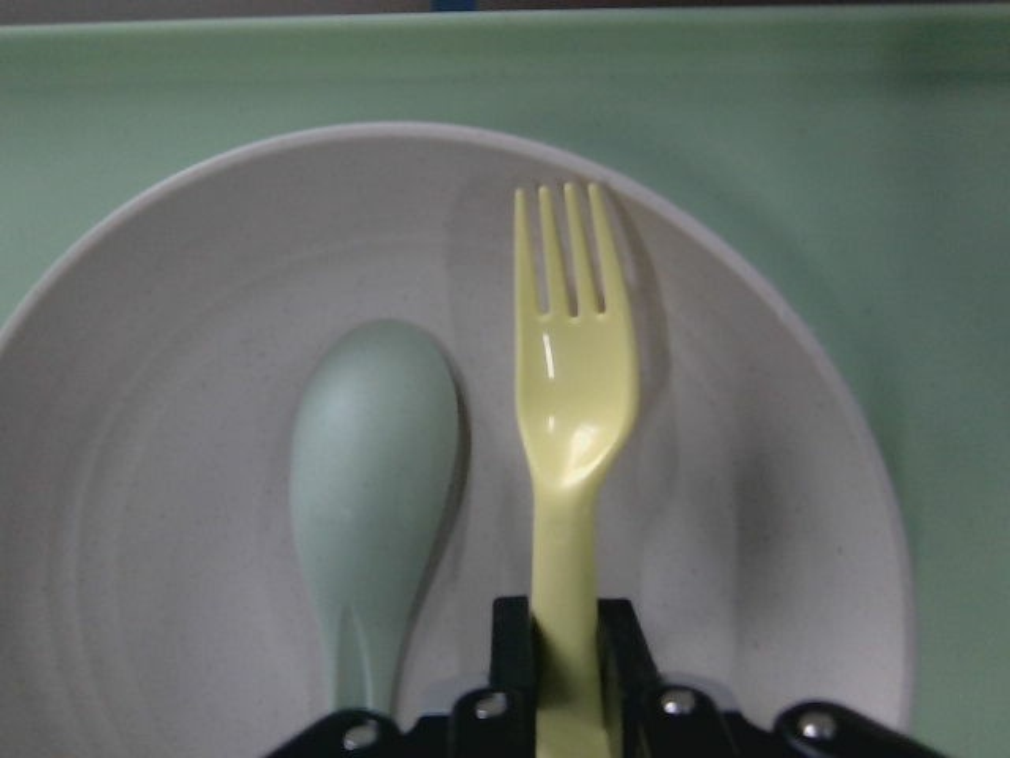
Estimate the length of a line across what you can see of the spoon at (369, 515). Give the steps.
Actual span ~ 3.4 cm
Edges: (291, 508), (451, 523)
Span in the image = sqrt((451 - 291)**2 + (523 - 508)**2) = 161 px
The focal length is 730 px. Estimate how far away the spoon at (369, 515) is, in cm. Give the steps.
Distance from the camera = focal length * actual span / span in the image = 730 * 3.4 / 161 = 15.4 cm
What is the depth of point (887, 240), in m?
0.154
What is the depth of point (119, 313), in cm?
15.0
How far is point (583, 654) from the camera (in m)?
0.142
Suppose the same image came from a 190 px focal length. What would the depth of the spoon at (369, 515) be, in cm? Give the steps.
Distance from the camera = focal length * actual span / span in the image = 190 * 3.4 / 161 = 4.0 cm
